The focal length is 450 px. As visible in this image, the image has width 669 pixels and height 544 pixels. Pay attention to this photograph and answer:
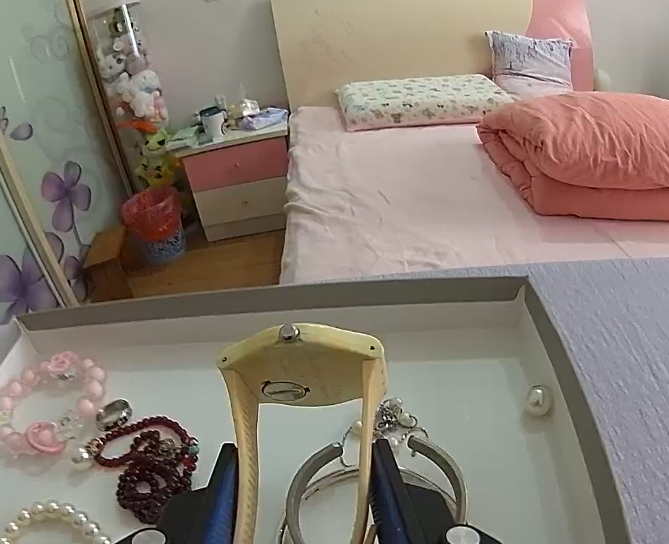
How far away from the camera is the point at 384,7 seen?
1711 mm

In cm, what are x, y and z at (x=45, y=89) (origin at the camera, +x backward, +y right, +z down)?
(-141.5, -112.1, -78.7)

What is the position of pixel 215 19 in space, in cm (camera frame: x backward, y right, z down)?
(-175.4, -50.9, -117.0)

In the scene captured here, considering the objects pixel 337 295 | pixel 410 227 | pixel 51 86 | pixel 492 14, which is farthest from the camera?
pixel 492 14

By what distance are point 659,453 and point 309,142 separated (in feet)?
4.960

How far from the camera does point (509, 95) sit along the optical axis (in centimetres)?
156.4

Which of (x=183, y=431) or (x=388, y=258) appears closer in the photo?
(x=183, y=431)

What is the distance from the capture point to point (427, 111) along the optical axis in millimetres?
1542

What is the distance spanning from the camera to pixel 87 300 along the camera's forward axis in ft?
5.257

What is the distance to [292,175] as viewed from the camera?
1.354 meters

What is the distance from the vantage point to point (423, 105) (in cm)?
154.2

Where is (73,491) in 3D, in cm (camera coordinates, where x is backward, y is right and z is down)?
(-17.0, -12.7, 10.3)

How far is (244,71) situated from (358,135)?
0.750 metres

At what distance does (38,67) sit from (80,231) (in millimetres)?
734

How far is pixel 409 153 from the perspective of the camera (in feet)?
4.409

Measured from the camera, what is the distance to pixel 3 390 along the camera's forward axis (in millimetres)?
223

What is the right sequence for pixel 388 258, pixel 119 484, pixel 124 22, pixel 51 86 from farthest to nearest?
pixel 124 22
pixel 51 86
pixel 388 258
pixel 119 484

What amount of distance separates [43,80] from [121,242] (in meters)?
0.783

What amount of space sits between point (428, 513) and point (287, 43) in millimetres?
2009

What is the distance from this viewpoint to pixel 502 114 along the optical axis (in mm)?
1155

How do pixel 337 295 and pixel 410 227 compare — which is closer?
pixel 337 295

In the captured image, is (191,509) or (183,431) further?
(183,431)

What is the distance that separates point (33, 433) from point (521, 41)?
2.115 m
